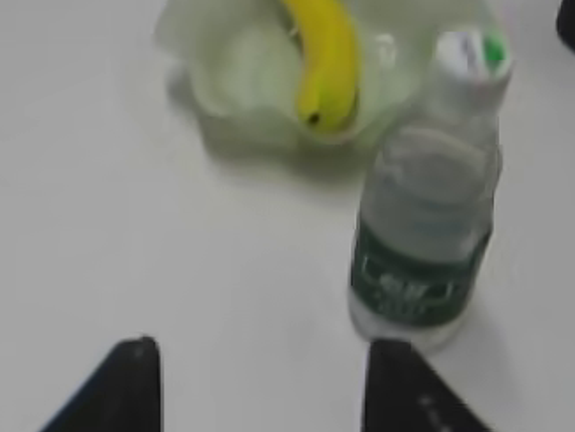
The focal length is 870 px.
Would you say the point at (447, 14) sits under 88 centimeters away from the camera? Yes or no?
yes
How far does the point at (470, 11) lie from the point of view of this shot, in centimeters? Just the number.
56.3
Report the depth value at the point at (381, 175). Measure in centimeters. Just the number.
37.9
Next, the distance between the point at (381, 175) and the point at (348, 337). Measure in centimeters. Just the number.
10.9
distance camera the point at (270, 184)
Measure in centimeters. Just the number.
52.0
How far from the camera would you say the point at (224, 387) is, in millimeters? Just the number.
430
